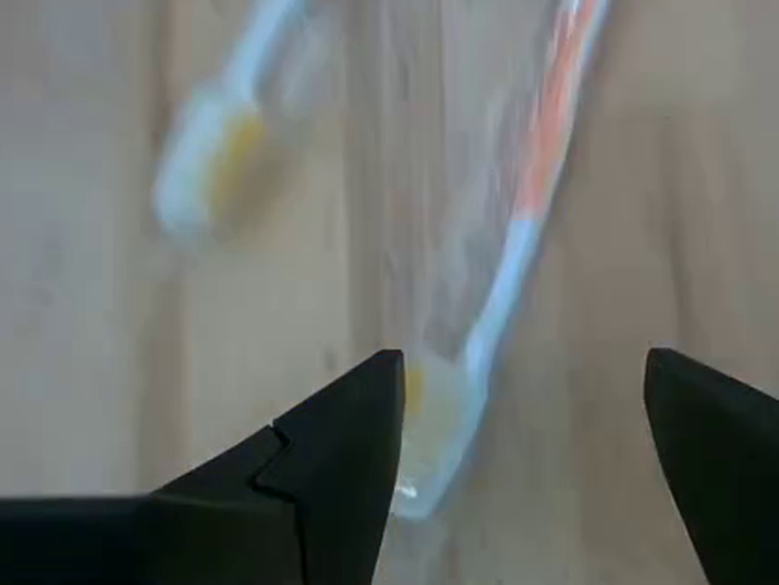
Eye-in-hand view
end effector approach offset of the toothbrush at (219, 135) (centimeters) = 5
the toothbrush at (219, 135) lateral side vs the fingertips = left
